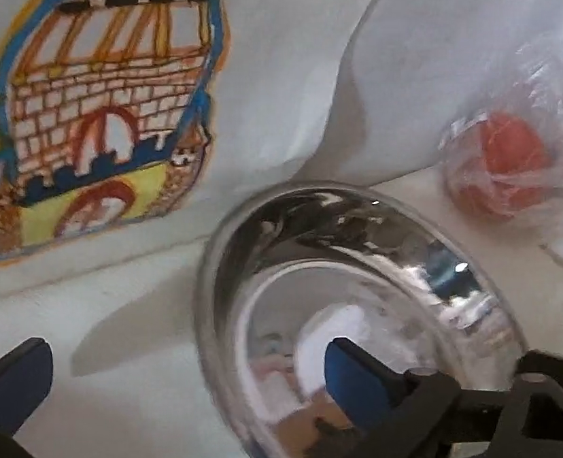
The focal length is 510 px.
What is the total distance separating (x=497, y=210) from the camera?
1.053 ft

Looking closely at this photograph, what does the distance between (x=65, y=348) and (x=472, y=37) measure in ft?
0.868

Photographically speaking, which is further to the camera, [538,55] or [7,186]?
[538,55]

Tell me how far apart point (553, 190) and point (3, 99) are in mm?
318

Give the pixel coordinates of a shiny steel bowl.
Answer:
(381, 272)

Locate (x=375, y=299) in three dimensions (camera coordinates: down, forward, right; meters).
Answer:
(0.027, 0.197, 0.038)

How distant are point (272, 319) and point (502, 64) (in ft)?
0.789

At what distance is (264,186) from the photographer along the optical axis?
223 millimetres

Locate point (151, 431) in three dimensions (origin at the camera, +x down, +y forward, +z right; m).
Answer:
(0.071, 0.164, -0.043)

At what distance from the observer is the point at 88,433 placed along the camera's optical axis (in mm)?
153

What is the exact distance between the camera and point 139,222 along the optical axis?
0.186 meters

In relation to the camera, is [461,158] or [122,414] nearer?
[122,414]

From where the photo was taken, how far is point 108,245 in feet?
0.607

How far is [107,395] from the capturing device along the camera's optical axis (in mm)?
164

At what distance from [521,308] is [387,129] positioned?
146 millimetres

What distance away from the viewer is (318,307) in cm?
18.9

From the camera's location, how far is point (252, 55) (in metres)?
0.165

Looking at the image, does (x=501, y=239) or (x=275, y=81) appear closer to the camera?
(x=275, y=81)
